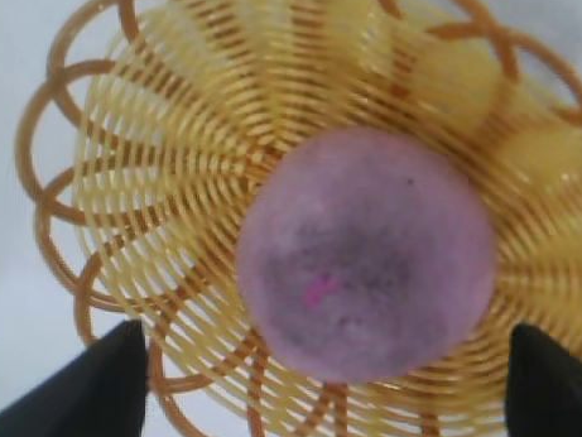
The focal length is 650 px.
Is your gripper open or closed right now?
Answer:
Open
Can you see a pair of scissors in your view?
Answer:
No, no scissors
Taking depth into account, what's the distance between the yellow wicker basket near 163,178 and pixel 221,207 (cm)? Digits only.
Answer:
1.8
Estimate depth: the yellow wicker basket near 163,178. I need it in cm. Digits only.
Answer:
17.9
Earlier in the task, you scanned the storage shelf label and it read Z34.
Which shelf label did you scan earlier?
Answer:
Z34
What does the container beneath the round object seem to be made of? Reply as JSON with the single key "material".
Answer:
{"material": "woven wicker-like strands"}
